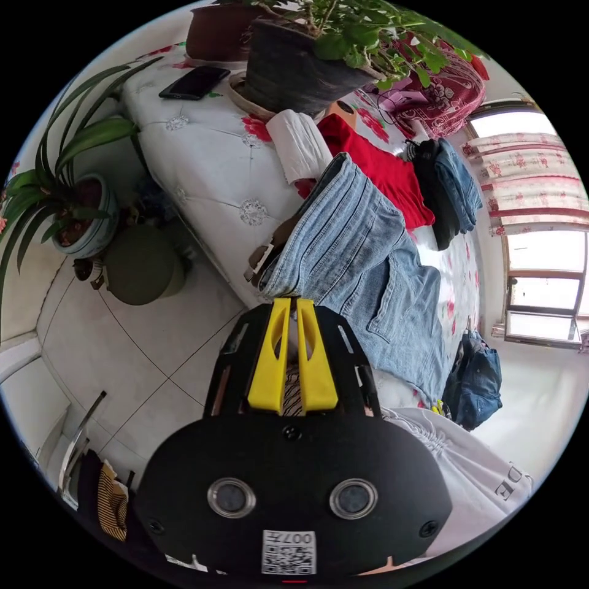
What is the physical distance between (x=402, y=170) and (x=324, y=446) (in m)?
0.59

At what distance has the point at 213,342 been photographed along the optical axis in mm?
928

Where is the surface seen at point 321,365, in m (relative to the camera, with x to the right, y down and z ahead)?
(0.011, 0.030, 0.076)

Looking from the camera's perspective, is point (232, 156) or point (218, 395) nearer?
point (218, 395)

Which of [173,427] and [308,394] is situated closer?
[308,394]

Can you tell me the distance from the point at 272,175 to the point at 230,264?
0.468ft

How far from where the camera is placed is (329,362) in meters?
0.08

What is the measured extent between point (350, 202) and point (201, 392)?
3.851ft

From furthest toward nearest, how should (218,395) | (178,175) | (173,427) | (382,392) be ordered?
(173,427)
(382,392)
(178,175)
(218,395)

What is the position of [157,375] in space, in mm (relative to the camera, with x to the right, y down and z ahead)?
(-816, 443, 762)

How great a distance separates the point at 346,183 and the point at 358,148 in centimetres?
16.6

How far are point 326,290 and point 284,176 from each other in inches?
6.97

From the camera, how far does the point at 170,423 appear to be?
0.76 m

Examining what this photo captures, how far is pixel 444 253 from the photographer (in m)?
0.58

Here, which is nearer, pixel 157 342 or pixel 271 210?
pixel 271 210

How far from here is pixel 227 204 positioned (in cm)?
18.7

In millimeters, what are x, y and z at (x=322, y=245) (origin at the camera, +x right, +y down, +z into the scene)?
(28, -59, 183)

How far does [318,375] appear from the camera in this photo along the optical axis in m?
0.07

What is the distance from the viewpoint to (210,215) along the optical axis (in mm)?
194

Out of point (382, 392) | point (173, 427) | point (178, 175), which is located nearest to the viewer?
point (178, 175)

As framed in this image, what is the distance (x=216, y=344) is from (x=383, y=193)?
1036 millimetres

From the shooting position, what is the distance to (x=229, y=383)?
66mm

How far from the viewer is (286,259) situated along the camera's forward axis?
158 mm
